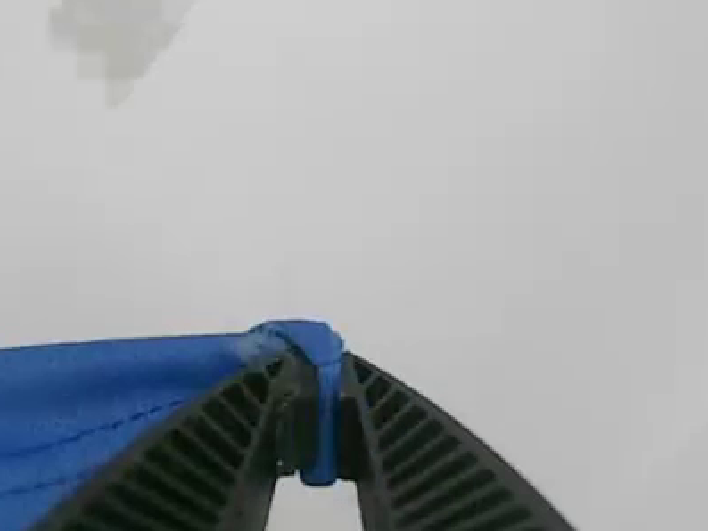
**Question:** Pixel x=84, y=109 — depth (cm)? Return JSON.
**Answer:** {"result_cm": 45.6}

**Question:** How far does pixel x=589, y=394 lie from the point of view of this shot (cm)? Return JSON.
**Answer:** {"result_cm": 46.9}

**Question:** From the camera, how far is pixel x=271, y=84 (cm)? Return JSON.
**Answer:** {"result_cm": 45.3}

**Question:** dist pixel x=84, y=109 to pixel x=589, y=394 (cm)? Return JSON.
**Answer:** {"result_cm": 33.2}

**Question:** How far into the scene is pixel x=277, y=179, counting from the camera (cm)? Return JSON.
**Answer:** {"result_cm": 45.9}

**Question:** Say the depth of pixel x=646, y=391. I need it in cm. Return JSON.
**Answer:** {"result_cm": 46.8}

